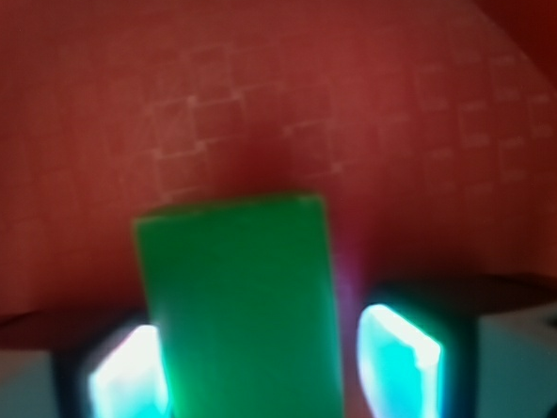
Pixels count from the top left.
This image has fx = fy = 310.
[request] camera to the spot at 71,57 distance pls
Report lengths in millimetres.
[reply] 64 millimetres.
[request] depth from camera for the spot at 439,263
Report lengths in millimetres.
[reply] 72 millimetres.
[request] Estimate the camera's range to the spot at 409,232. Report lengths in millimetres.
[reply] 71 millimetres.
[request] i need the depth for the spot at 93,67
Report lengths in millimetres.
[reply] 64 millimetres.
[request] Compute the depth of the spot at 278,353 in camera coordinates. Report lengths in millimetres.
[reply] 52 millimetres.
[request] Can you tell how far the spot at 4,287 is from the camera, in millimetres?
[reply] 68 millimetres.
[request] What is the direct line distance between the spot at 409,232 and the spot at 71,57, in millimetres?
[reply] 85 millimetres.
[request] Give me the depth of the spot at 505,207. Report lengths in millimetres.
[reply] 71 millimetres.
